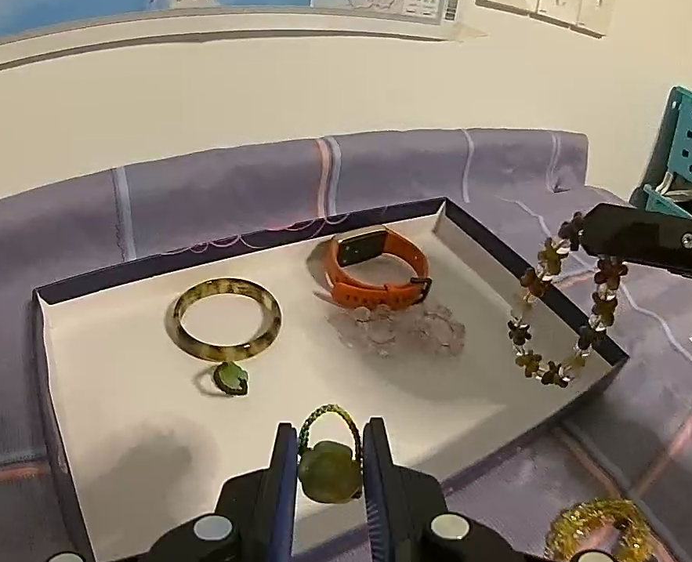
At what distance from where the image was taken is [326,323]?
28.1 cm

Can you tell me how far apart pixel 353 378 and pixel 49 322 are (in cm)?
17.7

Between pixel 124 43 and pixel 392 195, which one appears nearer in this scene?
pixel 124 43

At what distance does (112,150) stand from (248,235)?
127mm

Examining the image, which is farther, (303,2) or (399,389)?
(303,2)

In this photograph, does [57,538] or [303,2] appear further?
[303,2]

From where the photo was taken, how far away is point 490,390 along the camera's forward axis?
25.9cm

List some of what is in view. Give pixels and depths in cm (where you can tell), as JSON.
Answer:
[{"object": "tray", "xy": [54, 372]}, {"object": "bangle", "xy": [226, 319]}, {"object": "flower bracelet", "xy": [563, 317]}, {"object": "green pendant", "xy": [329, 470], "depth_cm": 11.8}]

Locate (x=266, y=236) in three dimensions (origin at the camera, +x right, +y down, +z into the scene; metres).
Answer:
(-0.050, -0.028, 0.300)

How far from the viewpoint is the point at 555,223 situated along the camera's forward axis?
1.414ft

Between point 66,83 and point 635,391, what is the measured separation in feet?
1.415

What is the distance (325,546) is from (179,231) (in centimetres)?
26.2

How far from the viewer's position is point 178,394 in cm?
22.6

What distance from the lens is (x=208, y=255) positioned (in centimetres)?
28.3

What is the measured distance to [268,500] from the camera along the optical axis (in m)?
0.087

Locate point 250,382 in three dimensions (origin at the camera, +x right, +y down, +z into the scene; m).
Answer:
(-0.049, 0.052, 0.240)

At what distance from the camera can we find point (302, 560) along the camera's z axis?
0.508 ft

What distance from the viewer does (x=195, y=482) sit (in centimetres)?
19.1
